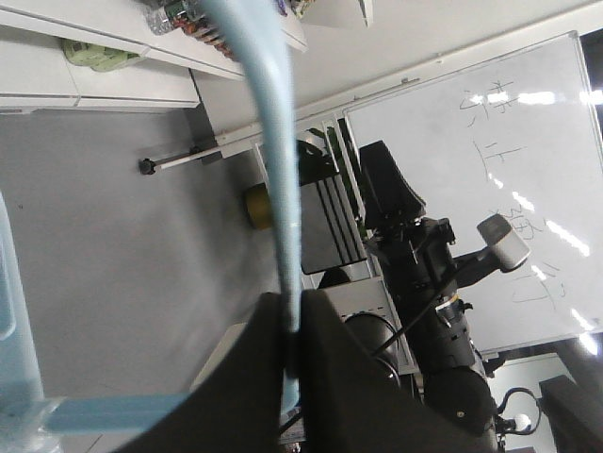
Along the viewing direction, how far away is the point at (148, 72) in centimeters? approximately 174 centimetres
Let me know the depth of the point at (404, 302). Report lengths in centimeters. approximately 42 centimetres
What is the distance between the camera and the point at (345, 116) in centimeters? approximately 200 centimetres
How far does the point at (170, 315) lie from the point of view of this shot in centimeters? approximately 165 centimetres
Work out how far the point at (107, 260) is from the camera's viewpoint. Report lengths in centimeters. approximately 145 centimetres
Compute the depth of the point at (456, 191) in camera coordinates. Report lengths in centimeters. approximately 193 centimetres
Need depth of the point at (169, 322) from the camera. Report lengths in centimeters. approximately 164 centimetres
